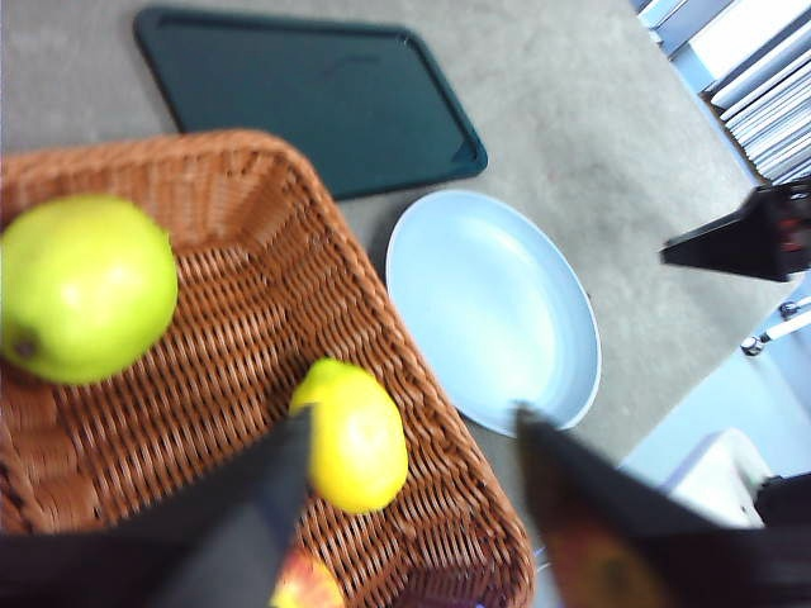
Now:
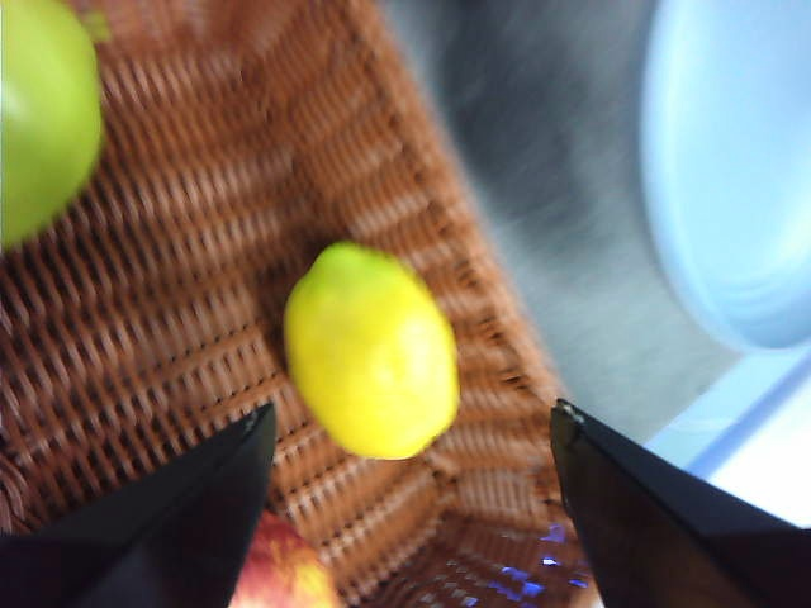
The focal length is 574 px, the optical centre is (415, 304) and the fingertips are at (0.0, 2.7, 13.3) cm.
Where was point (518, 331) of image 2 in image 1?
[449, 410]
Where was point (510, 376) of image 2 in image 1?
[448, 444]
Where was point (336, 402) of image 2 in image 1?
[328, 460]
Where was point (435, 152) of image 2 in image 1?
[383, 295]
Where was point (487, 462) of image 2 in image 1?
[439, 519]
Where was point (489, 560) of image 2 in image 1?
[450, 598]
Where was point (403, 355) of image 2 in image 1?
[372, 425]
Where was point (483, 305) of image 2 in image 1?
[424, 394]
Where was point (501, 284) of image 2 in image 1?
[434, 380]
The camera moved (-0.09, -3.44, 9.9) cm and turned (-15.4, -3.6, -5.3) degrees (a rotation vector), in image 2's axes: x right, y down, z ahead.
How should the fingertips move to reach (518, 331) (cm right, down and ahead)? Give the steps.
Same point in image 1: (449, 410)
Lens distortion: small
Without the rotation = (449, 410) rotated by (15.4, 3.6, 5.3) degrees = (482, 259)
Parallax in y = 259 - 331 = -72 px
Pixels from centre = 259 - 304 = -45 px
Depth = (focal length * move down - pixels from centre * move ahead) / parallax = (574 * (-3.44) - (-45) * 9.9) / (-72) = (-1974.56 - (-445.5)) / (-72) = -1529.06 / (-72) = 21.2 cm
Right of the camera = (x - centre x) * depth / focal length = (518 - 415) * 21.2 / 574 = 3.8 cm
Down from the camera = (y - centre y) * depth / focal length = (331 - 304) * 21.2 / 574 = 1.0 cm
Offset = (right, down, depth) - fingertips = (3.8, 1.0, 21.2) - (0.0, 2.7, 13.3) = (3.8, -1.7, 7.9) cm
Would the fingertips close on that exact spot? no
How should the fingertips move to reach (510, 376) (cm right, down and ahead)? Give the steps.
Same point in image 1: (448, 444)
Lens distortion: small
Without the rotation = (448, 444) rotated by (15.4, 3.6, 5.3) degrees = (477, 292)
Parallax in y = 292 - 376 = -84 px
Pixels from centre = 292 - 304 = -12 px
Depth = (focal length * move down - pixels from centre * move ahead) / parallax = (574 * (-3.44) - (-12) * 9.9) / (-84) = (-1974.56 - (-118.8)) / (-84) = -1855.76 / (-84) = 22.1 cm
Right of the camera = (x - centre x) * depth / focal length = (510 - 415) * 22.1 / 574 = 3.7 cm
Down from the camera = (y - centre y) * depth / focal length = (376 - 304) * 22.1 / 574 = 2.8 cm
Offset = (right, down, depth) - fingertips = (3.7, 2.8, 22.1) - (0.0, 2.7, 13.3) = (3.7, 0.1, 8.8) cm
Would the fingertips close on that exact spot? no
